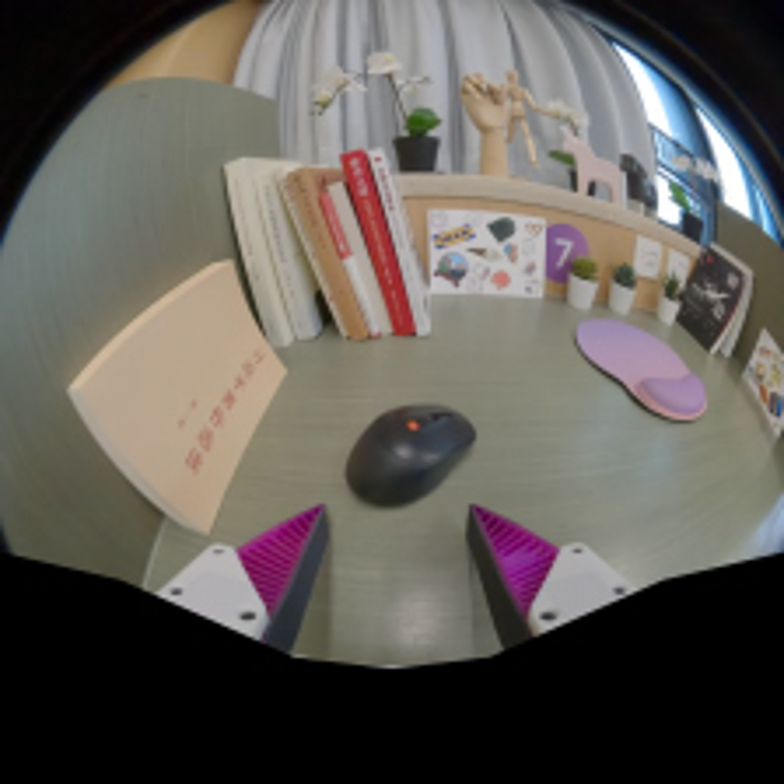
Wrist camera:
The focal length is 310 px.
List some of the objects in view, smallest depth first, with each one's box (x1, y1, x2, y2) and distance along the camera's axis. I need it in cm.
- beige book: [66, 262, 287, 532]; 19.2 cm
- black computer mouse: [346, 406, 476, 504]; 20.6 cm
- brown book: [280, 168, 371, 340]; 27.3 cm
- white book: [329, 182, 392, 336]; 29.1 cm
- red book: [340, 150, 416, 336]; 29.1 cm
- white book: [224, 158, 294, 346]; 31.9 cm
- white book: [368, 147, 430, 336]; 36.4 cm
- white book: [248, 158, 322, 340]; 36.5 cm
- small potted succulent: [609, 262, 637, 315]; 42.5 cm
- small potted succulent: [567, 256, 598, 308]; 44.0 cm
- sticker sheet: [427, 210, 546, 298]; 47.0 cm

